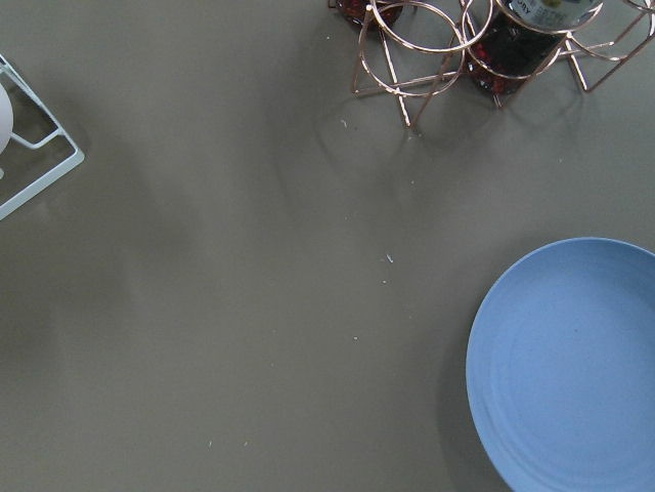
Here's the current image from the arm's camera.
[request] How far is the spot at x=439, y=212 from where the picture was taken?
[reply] 41.7 cm
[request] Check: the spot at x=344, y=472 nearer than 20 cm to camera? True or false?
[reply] false
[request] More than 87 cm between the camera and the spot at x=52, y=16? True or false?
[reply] false
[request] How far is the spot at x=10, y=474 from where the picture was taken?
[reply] 35.1 cm
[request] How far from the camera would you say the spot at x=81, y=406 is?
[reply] 36.4 cm
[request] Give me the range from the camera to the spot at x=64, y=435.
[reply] 35.9 cm
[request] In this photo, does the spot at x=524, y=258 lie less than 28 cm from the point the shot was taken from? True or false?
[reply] false
